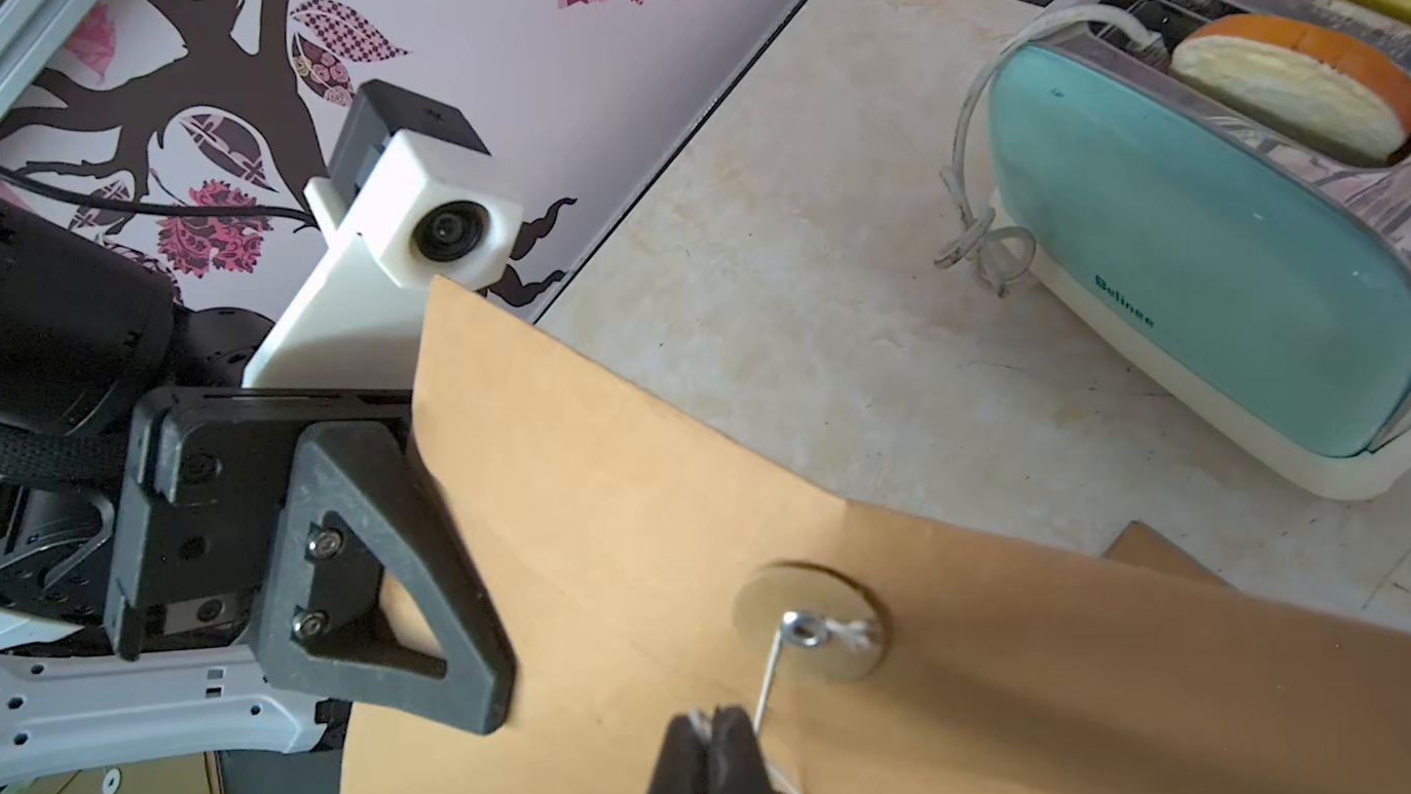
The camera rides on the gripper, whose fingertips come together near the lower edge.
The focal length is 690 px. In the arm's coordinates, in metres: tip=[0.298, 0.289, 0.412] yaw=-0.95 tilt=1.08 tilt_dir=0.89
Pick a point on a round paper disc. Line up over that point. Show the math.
Round paper disc: pixel (810, 623)
Where the gripper would land: (768, 762)
Offset right in the image ~ 0.013 m
Offset up in the image ~ 0.017 m
Image right, in the arm's axes = (cos(yaw), sin(yaw)) = (cos(-0.95), sin(-0.95)) = (0.582, -0.813)
Image up, in the arm's axes = (-sin(yaw), cos(yaw)) = (0.813, 0.582)
Move = offset right * image right + offset up * image up = 0.013 * (0.582, -0.813) + 0.017 * (0.813, 0.582) = (0.021, -0.001) m
New position = tip + move = (0.298, 0.289) + (0.021, -0.001) = (0.319, 0.288) m
Distance to move = sqrt(0.021**2 + (-0.001)**2) = 0.021 m
Already lined up (within 0.02 m)? 0.021 >= 0.02, so no
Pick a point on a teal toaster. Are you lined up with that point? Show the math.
Teal toaster: pixel (1234, 266)
Where the gripper would land: (768, 762)
Offset right in the image ~ 0.155 m
Offset up in the image ~ 0.198 m
Image right, in the arm's axes = (cos(yaw), sin(yaw)) = (cos(-0.95), sin(-0.95)) = (0.582, -0.813)
Image up, in the arm's axes = (-sin(yaw), cos(yaw)) = (0.813, 0.582)
Move = offset right * image right + offset up * image up = 0.155 * (0.582, -0.813) + 0.198 * (0.813, 0.582) = (0.251, -0.011) m
New position = tip + move = (0.298, 0.289) + (0.251, -0.011) = (0.549, 0.278) m
Distance to move = sqrt(0.251**2 + (-0.011)**2) = 0.251 m
Lined up (within 0.02 m)? 0.251 >= 0.02, so no
